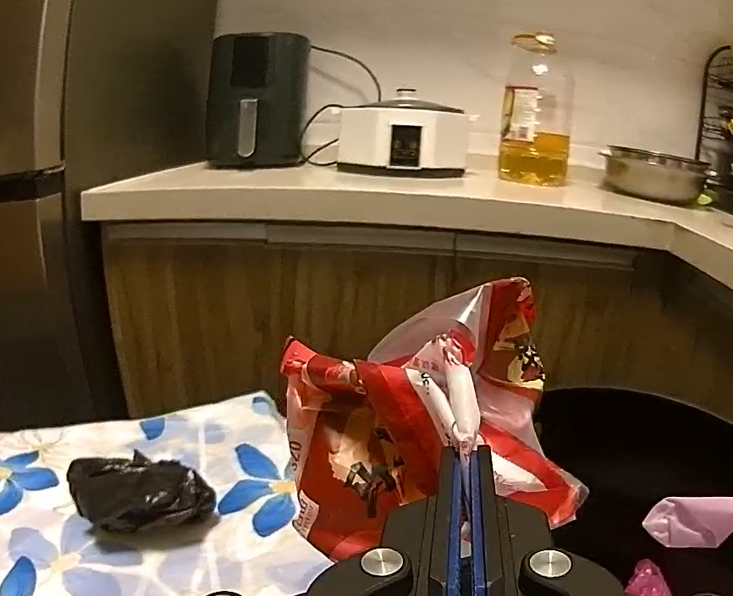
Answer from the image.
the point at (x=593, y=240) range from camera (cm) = 72.7
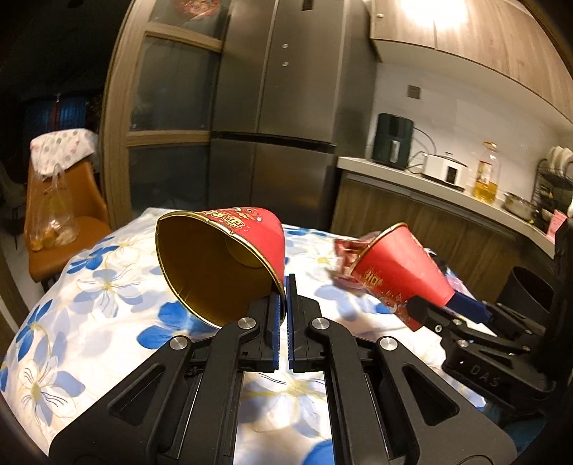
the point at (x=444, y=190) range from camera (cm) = 68.7
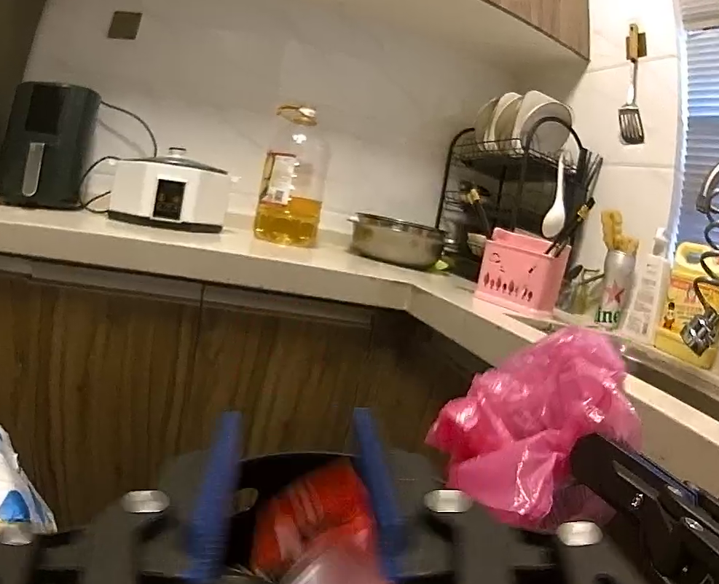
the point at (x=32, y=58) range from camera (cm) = 87.4
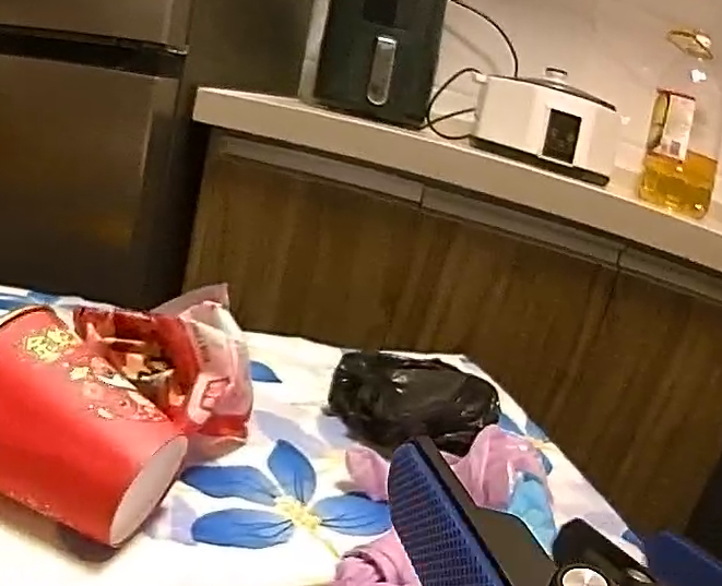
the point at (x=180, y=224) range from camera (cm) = 96.7
